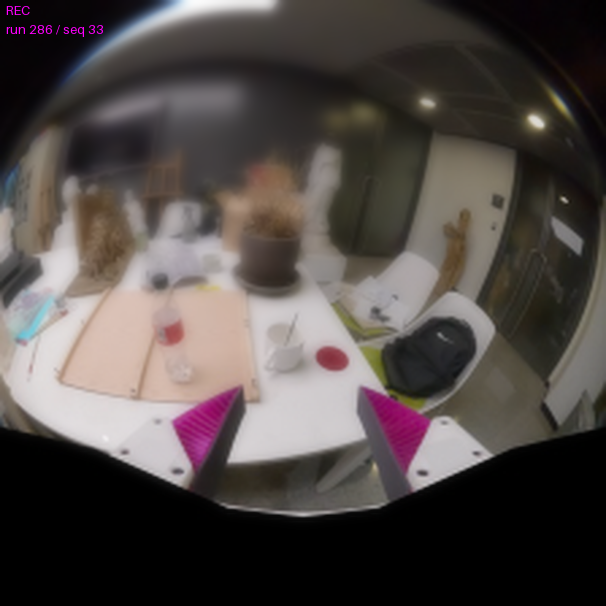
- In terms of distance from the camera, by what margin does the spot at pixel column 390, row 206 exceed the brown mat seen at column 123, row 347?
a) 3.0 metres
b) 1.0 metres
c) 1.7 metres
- a) 3.0 metres
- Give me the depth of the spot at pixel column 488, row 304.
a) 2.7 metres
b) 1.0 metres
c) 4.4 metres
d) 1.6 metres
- a) 2.7 metres
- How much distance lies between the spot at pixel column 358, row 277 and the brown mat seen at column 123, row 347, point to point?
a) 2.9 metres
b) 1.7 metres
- a) 2.9 metres
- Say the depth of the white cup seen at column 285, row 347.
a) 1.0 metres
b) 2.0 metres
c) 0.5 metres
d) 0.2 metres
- c) 0.5 metres
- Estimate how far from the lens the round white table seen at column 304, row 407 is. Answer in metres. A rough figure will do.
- 0.5 metres
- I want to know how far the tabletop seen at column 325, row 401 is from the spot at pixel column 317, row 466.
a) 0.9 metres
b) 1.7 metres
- a) 0.9 metres
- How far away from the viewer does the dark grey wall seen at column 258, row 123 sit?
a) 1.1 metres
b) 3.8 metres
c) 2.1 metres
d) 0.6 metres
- c) 2.1 metres
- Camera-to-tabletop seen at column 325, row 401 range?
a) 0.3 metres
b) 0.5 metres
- b) 0.5 metres
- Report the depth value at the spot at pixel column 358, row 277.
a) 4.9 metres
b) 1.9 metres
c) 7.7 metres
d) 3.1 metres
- d) 3.1 metres
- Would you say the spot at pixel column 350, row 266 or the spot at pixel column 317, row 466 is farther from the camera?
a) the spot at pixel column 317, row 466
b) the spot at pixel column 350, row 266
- b) the spot at pixel column 350, row 266
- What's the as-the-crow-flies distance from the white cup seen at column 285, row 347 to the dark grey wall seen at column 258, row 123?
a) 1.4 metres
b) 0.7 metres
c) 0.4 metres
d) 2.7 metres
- d) 2.7 metres
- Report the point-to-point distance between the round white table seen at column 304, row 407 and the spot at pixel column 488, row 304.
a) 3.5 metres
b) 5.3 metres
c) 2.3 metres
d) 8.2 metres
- a) 3.5 metres
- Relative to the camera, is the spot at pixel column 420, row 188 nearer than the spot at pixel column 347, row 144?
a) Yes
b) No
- b) No
